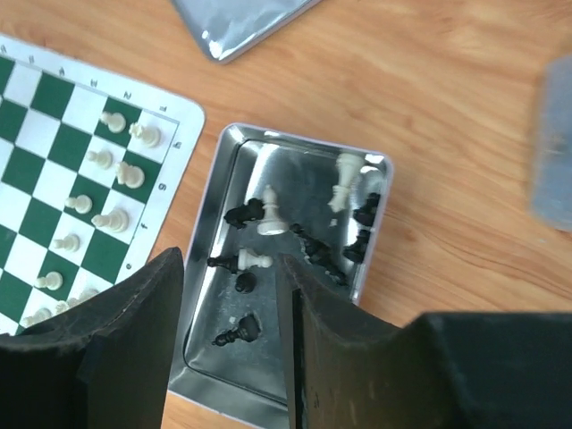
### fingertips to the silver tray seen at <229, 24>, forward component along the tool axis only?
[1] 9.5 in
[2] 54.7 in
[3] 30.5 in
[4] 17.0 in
1

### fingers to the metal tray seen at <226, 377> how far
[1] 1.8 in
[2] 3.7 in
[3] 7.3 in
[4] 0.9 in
3

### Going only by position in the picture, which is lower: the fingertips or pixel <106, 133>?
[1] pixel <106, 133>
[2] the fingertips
2

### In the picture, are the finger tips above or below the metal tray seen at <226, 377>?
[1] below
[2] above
2

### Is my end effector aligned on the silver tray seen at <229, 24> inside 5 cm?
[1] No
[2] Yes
2

